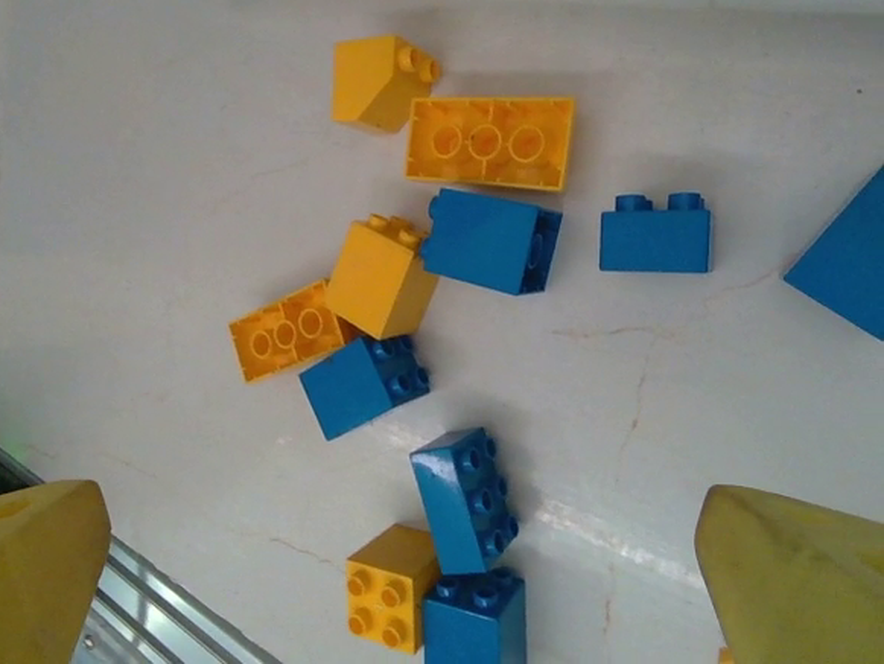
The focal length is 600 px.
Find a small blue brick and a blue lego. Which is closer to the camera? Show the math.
Small blue brick: pixel (473, 611), depth ≈ 22.3 cm
Blue lego: pixel (645, 238), depth ≈ 18.4 cm
Depths: 18.4 < 22.3
Closer: blue lego
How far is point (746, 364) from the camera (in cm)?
19.9
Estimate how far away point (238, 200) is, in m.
0.32
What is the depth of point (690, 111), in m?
0.20
